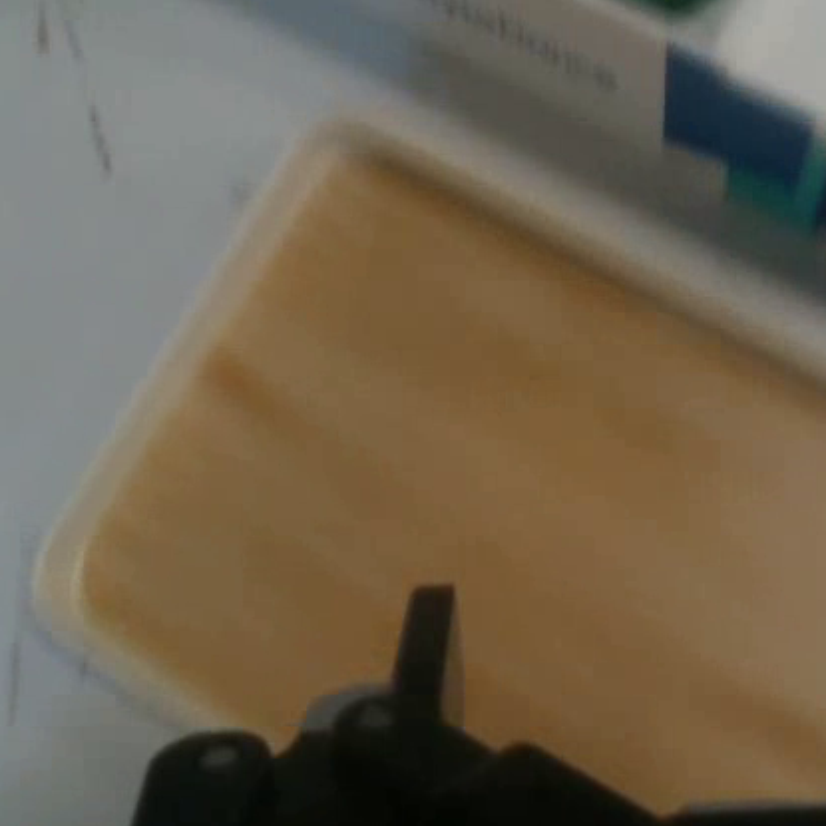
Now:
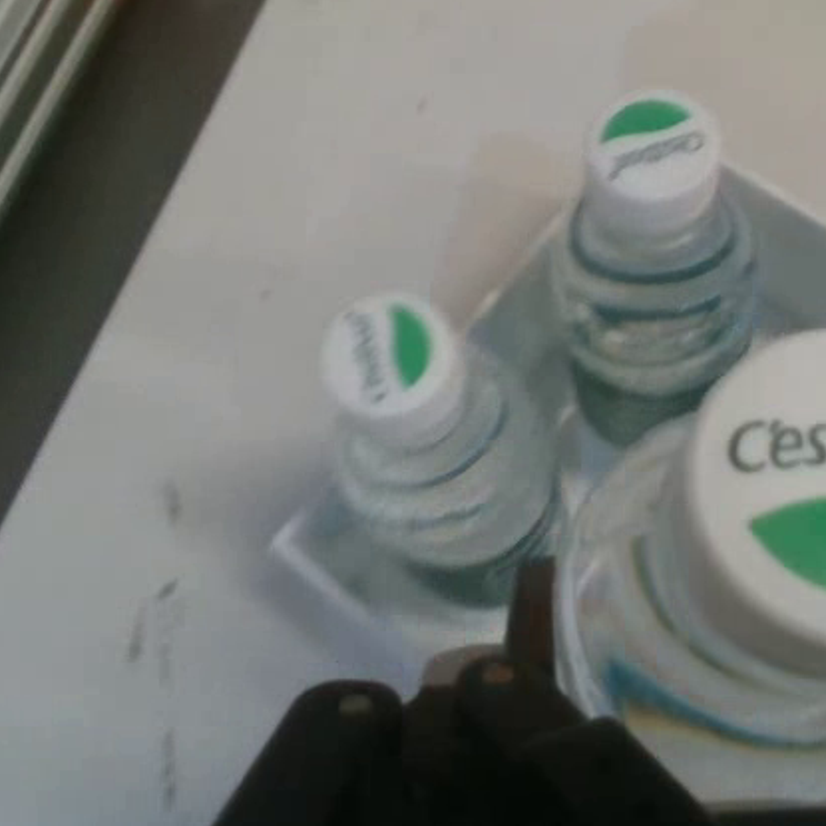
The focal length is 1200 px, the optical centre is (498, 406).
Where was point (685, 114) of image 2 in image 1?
out of view
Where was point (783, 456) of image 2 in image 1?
out of view
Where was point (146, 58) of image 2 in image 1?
out of view
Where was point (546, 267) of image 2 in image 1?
out of view
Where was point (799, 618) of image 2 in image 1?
out of view
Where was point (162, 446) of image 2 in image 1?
out of view
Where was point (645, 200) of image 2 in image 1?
out of view
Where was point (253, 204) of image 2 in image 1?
out of view
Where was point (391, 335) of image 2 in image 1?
out of view
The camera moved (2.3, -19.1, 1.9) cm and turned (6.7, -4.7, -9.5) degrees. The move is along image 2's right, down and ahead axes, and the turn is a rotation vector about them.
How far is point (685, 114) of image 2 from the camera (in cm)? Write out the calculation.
Same point in image 1: out of view, so can't triangulate
Depth by eye ≈ 29.9 cm
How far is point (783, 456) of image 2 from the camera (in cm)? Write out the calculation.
Same point in image 1: out of view, so can't triangulate
Depth by eye ≈ 12.0 cm
